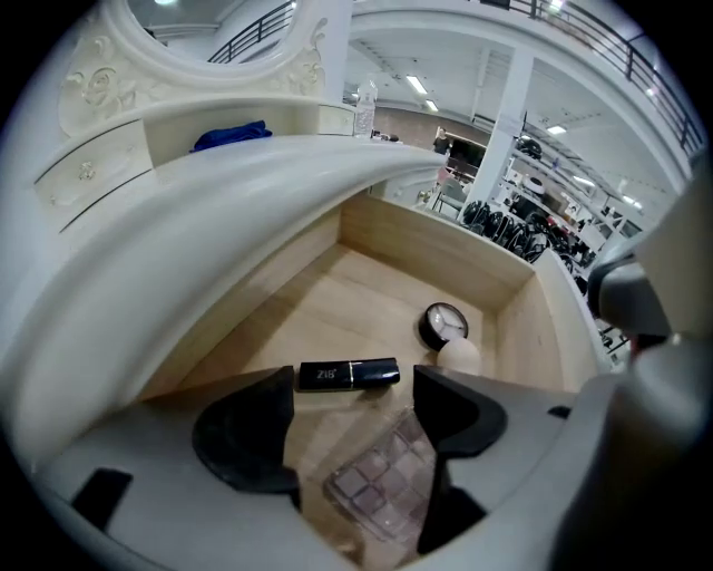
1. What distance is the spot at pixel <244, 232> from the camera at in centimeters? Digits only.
3.6
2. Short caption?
Gripper over an open vanity drawer
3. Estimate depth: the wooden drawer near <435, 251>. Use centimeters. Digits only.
18.9
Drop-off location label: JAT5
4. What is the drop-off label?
JAT5
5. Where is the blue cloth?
The blue cloth is in the open nook below the mirror.
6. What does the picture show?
A robot gripper reaches into the open drawer of a white vanity holding a few cosmetic items, with a large bright room behind it.
